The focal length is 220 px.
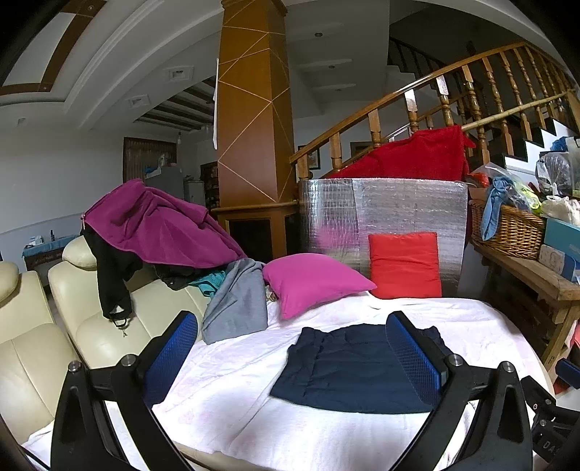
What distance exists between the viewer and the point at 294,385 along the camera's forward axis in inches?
17.69

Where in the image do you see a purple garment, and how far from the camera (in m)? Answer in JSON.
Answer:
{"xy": [159, 225], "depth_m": 0.690}

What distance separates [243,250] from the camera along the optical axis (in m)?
1.290

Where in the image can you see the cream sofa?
(90, 326)

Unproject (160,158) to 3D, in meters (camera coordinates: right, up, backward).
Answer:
(-2.683, 1.871, -3.795)

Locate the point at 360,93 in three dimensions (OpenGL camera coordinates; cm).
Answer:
(139.7, 306.1, -344.7)

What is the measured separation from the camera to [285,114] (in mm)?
1208

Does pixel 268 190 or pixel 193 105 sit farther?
pixel 193 105

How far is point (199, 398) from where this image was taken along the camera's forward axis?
0.462 meters

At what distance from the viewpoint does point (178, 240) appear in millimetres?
721

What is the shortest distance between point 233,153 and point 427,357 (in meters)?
1.295

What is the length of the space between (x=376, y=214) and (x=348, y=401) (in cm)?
101.7

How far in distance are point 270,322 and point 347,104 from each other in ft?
15.285

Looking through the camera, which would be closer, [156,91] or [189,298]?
[189,298]

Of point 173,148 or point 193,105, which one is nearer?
point 193,105

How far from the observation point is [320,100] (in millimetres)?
3824

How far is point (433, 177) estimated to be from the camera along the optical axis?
1009mm

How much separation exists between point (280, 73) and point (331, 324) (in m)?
1.466

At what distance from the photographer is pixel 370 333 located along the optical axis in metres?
0.589
